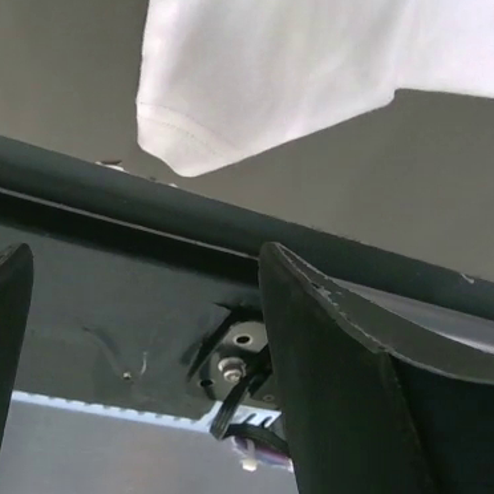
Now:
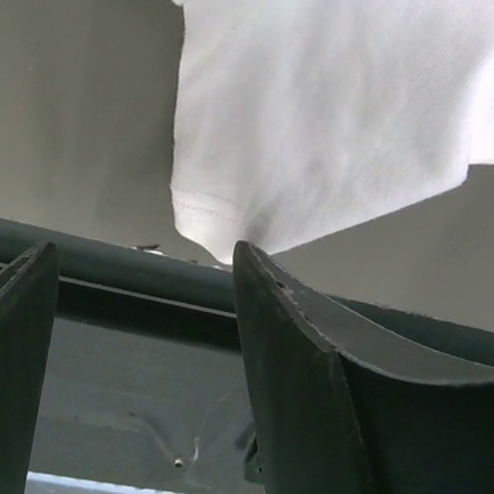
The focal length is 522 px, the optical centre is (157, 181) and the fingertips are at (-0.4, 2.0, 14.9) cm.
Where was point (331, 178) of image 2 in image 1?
[279, 94]
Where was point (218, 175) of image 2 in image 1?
[180, 91]
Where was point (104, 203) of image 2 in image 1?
[70, 109]
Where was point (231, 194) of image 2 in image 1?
[191, 109]
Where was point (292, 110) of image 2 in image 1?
[249, 31]
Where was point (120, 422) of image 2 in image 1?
[74, 337]
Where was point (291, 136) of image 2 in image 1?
[248, 54]
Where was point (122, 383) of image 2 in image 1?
[79, 297]
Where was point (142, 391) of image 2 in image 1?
[97, 306]
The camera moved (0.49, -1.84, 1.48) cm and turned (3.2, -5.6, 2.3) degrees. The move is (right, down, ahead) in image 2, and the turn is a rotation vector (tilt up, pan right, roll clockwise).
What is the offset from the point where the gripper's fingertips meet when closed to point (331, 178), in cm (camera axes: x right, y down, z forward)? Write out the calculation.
Same point in image 1: (279, 94)
Lens distortion: small
With the camera's turn undone = (279, 94) rotated by (-3.2, 5.6, -2.3) degrees = (330, 116)
Parallax in y = 116 - 178 = -62 px
Pixels from centre = 116 - 181 = -65 px
Depth = (focal length * move down - pixels from centre * move ahead) / parallax = (522 * (-1.84) - (-65) * 1.48) / (-62) = (-960.48 - (-96.2)) / (-62) = -864.28 / (-62) = 13.9 cm
Right of the camera = (x - centre x) * depth / focal length = (331 - 157) * 13.9 / 522 = 4.6 cm
Down from the camera = (y - centre y) * depth / focal length = (178 - 181) * 13.9 / 522 = -0.1 cm
Offset = (right, down, depth) - fingertips = (4.6, -0.1, 13.9) - (-0.4, 2.0, 14.9) = (5.0, -2.1, -1.0) cm
Would closing now pinch that exact spot? no
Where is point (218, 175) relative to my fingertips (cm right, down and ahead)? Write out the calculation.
Same point in image 1: (180, 91)
Lens distortion: small
With the camera's turn undone = (180, 91) rotated by (-3.2, 5.6, -2.3) degrees = (228, 118)
Parallax in y = 118 - 175 = -57 px
Pixels from centre = 118 - 181 = -63 px
Depth = (focal length * move down - pixels from centre * move ahead) / parallax = (522 * (-1.84) - (-63) * 1.48) / (-57) = (-960.48 - (-93.24)) / (-57) = -867.24 / (-57) = 15.2 cm
Right of the camera = (x - centre x) * depth / focal length = (218 - 157) * 15.2 / 522 = 1.8 cm
Down from the camera = (y - centre y) * depth / focal length = (175 - 181) * 15.2 / 522 = -0.2 cm
Offset = (right, down, depth) - fingertips = (1.8, -0.2, 15.2) - (-0.4, 2.0, 14.9) = (2.2, -2.2, 0.3) cm
Would closing now pinch that exact spot? no
